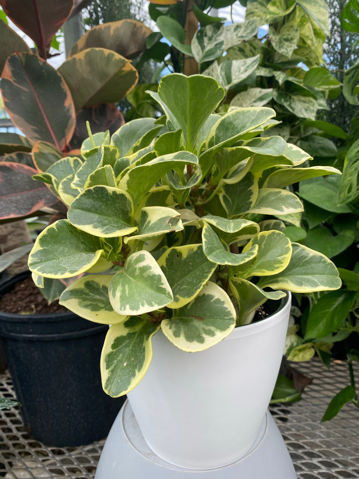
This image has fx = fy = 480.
front-most of the peperomia leaf at x=304, y=272, the leaf with brown spot at x=115, y=38 ... peperomia leaf
width (the potted plant at x=186, y=266) (cm) ... 26.3
distance from camera to the white ribbed pot at x=210, y=394 (cm) ... 43.0
object width the white ribbed pot at x=210, y=394 (cm) ... 17.9
